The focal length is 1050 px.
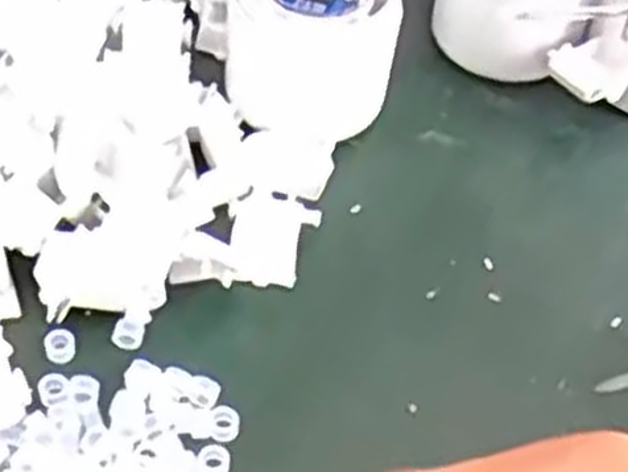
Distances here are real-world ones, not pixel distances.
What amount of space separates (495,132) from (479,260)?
0.064 m

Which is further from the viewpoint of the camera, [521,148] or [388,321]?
[521,148]

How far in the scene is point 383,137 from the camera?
15.09 inches

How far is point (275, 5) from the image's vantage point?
35.3 centimetres

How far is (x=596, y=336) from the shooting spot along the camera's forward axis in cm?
33.0

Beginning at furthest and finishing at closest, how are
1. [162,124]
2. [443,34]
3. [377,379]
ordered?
[443,34], [162,124], [377,379]

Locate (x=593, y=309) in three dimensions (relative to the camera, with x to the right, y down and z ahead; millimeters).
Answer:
(89, 23, 336)

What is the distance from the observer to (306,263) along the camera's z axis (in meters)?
0.338

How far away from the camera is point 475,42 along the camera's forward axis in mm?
402

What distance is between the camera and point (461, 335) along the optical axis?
327 millimetres

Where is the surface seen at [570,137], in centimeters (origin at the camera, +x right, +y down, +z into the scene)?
(9.4, -3.6, 39.2)

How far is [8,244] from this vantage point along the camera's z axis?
1.052 feet

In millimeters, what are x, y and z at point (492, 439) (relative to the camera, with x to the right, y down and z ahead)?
(52, 59, 303)

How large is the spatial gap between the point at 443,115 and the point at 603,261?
3.30 inches

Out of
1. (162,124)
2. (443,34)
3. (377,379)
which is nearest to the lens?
(377,379)

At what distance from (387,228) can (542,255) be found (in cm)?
5.2

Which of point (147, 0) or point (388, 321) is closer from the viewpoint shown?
point (388, 321)

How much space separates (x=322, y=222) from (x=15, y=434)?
0.122 meters

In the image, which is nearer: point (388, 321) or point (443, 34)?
point (388, 321)

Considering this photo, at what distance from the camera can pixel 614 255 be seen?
35.3 centimetres

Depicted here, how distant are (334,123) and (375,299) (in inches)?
2.64

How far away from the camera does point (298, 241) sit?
34.1 centimetres

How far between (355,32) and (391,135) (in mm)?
50
